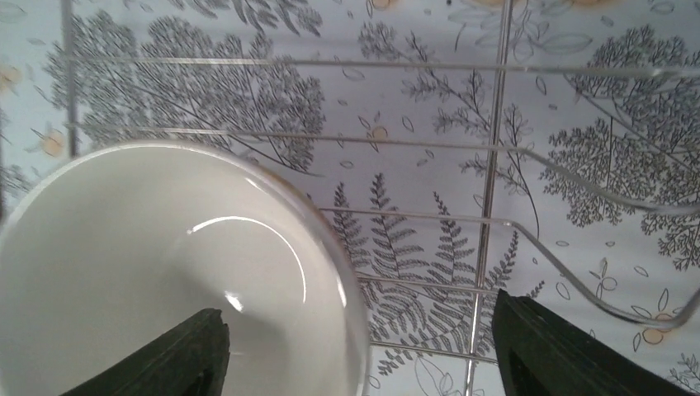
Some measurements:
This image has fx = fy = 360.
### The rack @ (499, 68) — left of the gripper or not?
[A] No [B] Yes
[A]

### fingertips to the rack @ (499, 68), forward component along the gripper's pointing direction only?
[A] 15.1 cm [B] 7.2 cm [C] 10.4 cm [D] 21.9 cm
[C]

